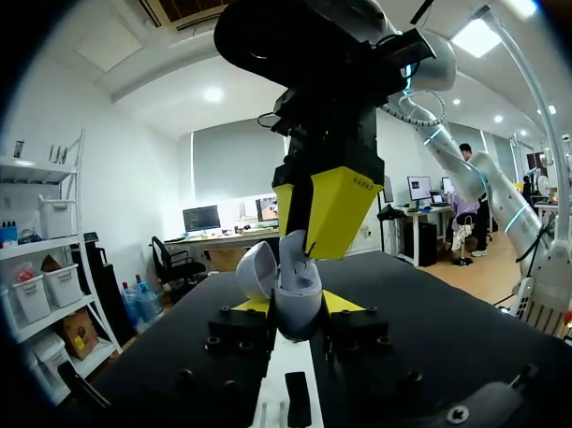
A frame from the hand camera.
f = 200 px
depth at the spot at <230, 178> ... 2.87 metres
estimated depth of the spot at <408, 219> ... 2.33 metres
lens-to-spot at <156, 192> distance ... 2.36 metres
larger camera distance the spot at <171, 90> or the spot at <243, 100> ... the spot at <243, 100>
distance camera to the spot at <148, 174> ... 2.20 metres
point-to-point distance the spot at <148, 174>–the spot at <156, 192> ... 0.29 metres
